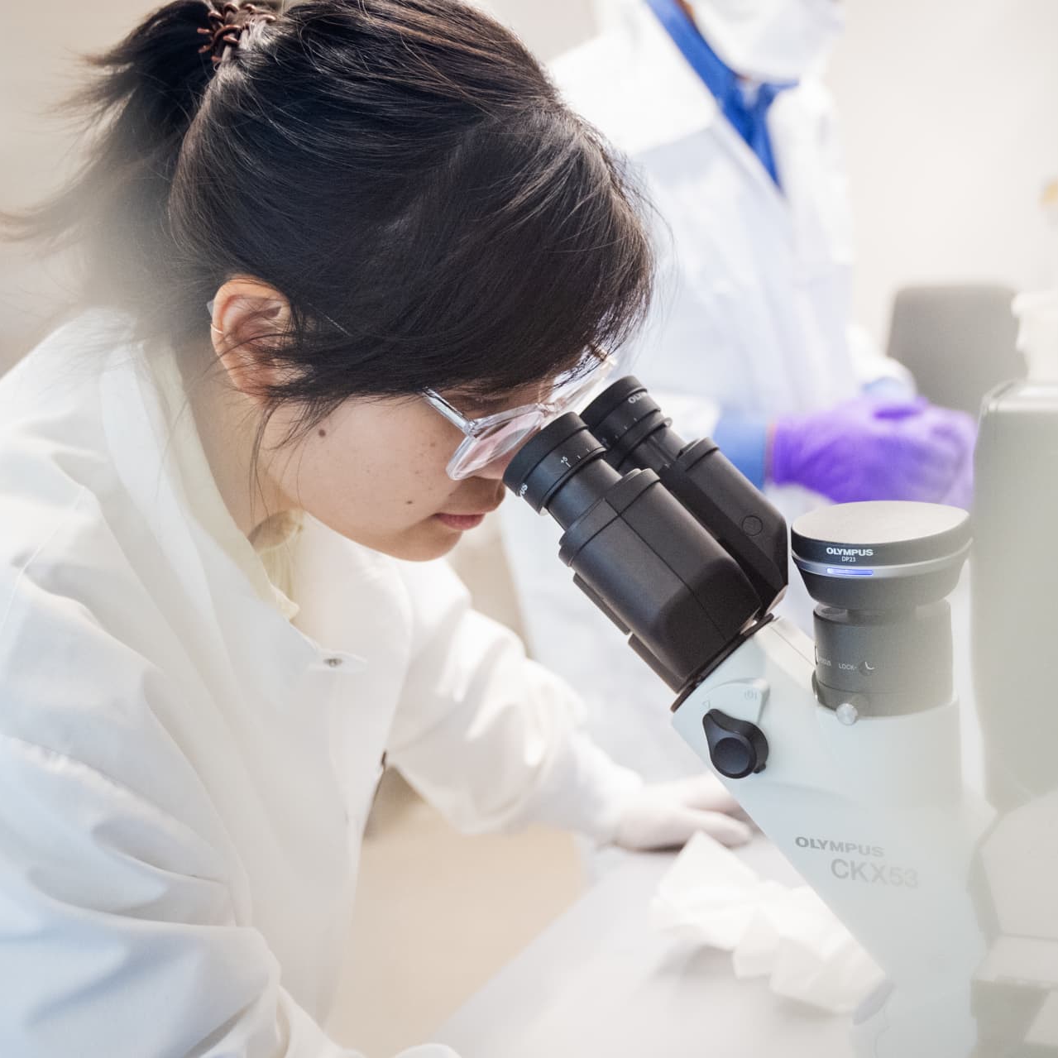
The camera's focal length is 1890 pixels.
Input: How far into the scene is the eyepiece tube at pixel (637,552), counting from the camera, in m? Reply in plain English.
Output: I'd estimate 0.774 meters.
Input: Of the crumpled tissue paper at pixel (763,928) and the microscope at pixel (794,691), which is a longer way from the camera? Reply in plain English.
Output: The crumpled tissue paper is the farther one.
Input: Tell me the distance between the crumpled tissue paper at pixel (763,928) and the surface at (93,762). I need it in m. Reply in plain English.
Output: It's about 0.324 meters.
Input: Guess how far the purple nitrile glove at pixel (873,450) is from the lens. I need it in m. Reply in plain English.
Output: Maybe 1.463 meters.
Input: What's the distance to the surface at (280,868) from the camera position, in m? Reply in plain English.
Output: Roughly 0.961 meters from the viewpoint.
Input: Could you work out the distance between the surface at (53,832) and the microscope at pixel (794,691), in m? Reply in plain English.
Output: They're about 0.310 meters apart.
Input: Estimate the camera's range to the safety glasses at pixel (516,419). I need it in m. Reply in plain English.
Output: Around 0.859 meters.
